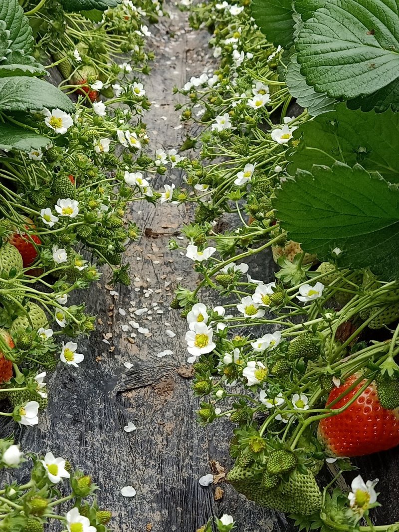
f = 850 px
From the small red strawberry seen at (26, 244) to the unripe green strawberry seen at (34, 318) it is 7.3 centimetres.
The depth of the small red strawberry seen at (26, 244) is 65.5 centimetres.
In camera coordinates, pixel (160, 301) has a depth of 76.4 centimetres.
The distance between the lens and the unripe green strawberry seen at (34, 318) is 60.8 centimetres.
Going straight from the white strawberry flower seen at (199, 340) to the green strawberry leaf seen at (306, 91) covers 21.1 centimetres.
